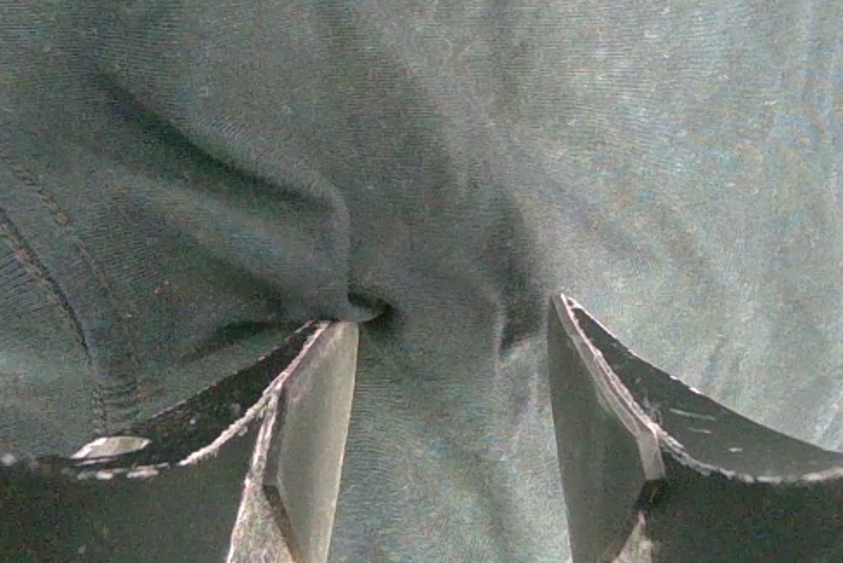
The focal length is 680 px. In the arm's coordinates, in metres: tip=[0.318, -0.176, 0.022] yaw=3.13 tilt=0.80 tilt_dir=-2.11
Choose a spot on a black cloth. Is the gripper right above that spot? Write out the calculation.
Black cloth: at (243, 78)
Spot straight below the gripper: (423, 303)
Offset right in the image ≈ -0.039 m
Offset up in the image ≈ 0.052 m
Image right, in the arm's axes = (cos(yaw), sin(yaw)) = (cos(3.13), sin(3.13)) = (-1.000, 0.012)
Image up, in the arm's axes = (-sin(yaw), cos(yaw)) = (-0.012, -1.000)
Move = offset right × image right + offset up × image up = -0.039 × (-1.000, 0.012) + 0.052 × (-0.012, -1.000) = (0.038, -0.052) m
Goal = tip + move = (0.318, -0.176) + (0.038, -0.052) = (0.356, -0.228) m
Distance to move = √(0.038² + (-0.052)²) = 0.064 m
Lined up (within 0.02 m)? 0.064 ≥ 0.02, so no
